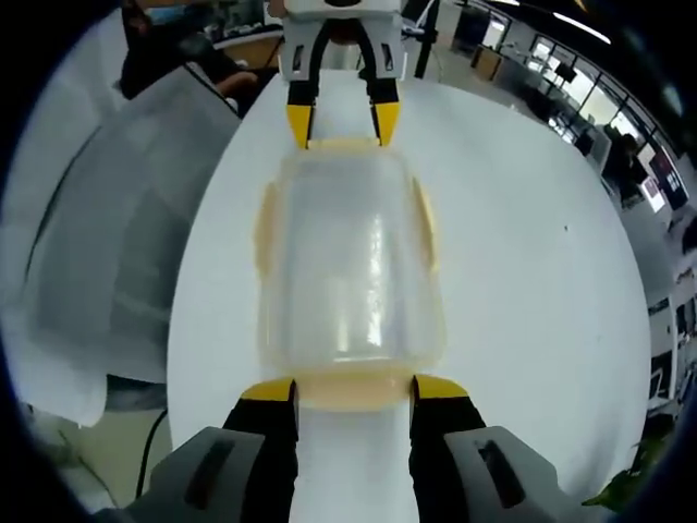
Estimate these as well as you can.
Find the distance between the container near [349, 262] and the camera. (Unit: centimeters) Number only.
18.7
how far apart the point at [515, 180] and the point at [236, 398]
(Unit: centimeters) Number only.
51.1
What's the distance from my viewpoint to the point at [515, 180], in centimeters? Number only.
31.7
